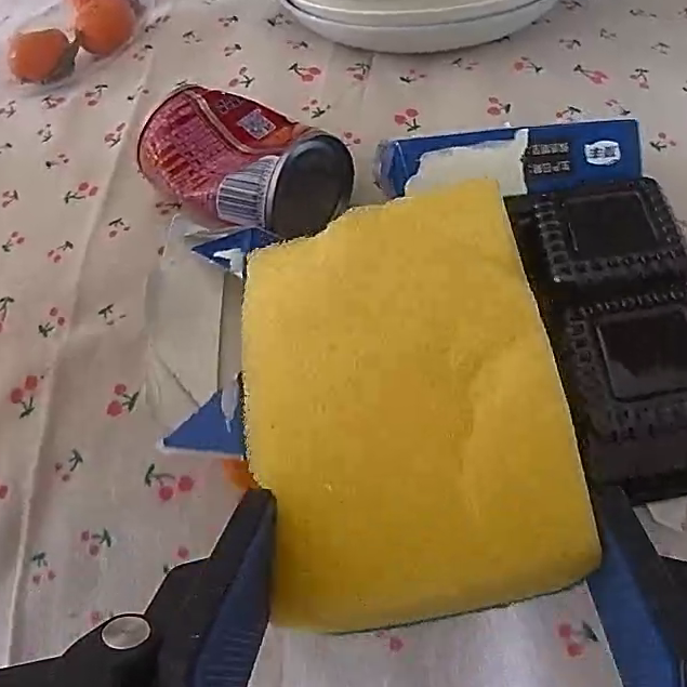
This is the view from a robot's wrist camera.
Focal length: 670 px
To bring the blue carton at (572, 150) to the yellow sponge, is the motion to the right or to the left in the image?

left

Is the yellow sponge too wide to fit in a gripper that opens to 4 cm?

yes

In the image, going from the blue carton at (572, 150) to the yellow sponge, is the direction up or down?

down

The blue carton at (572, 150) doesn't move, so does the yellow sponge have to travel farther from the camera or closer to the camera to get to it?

farther

